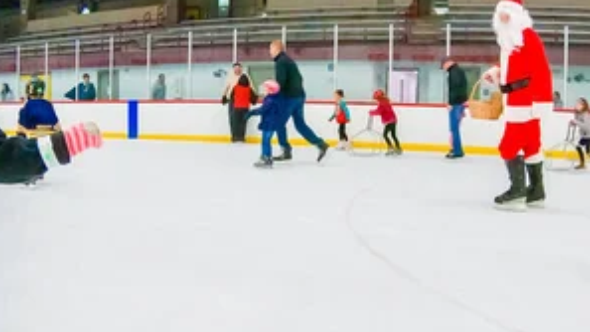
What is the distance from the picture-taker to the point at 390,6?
17.4 meters

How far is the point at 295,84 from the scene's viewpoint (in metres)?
7.76

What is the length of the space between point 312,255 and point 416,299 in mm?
845

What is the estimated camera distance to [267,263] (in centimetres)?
323

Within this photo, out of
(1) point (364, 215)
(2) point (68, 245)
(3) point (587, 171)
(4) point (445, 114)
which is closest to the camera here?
(2) point (68, 245)

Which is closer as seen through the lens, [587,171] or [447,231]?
[447,231]

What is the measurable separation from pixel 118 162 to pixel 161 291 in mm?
6208

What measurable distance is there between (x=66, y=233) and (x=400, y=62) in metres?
11.6

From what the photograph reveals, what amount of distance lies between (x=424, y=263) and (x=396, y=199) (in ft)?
7.31

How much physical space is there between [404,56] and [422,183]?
335 inches

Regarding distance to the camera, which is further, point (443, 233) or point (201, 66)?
point (201, 66)

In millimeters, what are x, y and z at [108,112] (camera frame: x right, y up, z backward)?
(-4044, 1162, -14593)

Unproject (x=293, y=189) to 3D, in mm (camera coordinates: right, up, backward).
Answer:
(-16, -211, -5960)

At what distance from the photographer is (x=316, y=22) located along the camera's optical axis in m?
16.8

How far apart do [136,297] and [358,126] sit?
9855 millimetres

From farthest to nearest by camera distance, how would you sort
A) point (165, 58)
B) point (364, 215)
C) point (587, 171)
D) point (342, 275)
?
1. point (165, 58)
2. point (587, 171)
3. point (364, 215)
4. point (342, 275)

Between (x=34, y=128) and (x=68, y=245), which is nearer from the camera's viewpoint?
(x=68, y=245)

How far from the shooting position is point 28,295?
2714 millimetres

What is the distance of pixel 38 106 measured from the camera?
258 inches

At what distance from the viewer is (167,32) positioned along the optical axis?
60.4 ft

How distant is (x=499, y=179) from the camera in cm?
725

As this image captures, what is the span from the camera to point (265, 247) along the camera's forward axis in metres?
3.59

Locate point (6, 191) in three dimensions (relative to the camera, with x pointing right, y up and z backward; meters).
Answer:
(-2.54, -0.23, -5.93)
